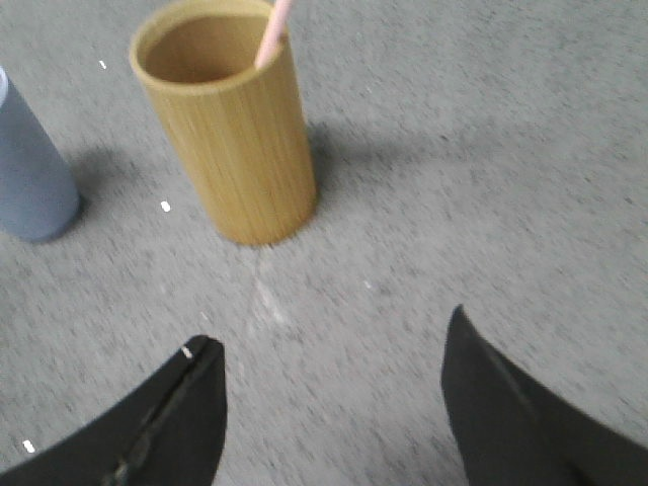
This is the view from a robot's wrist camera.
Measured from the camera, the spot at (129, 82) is 46.2 cm away.
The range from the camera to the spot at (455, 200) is 34.0 cm.
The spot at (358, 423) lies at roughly 26.6 cm from the camera.
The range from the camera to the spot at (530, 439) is 7.1 cm.
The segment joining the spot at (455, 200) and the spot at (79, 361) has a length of 26.2 cm.
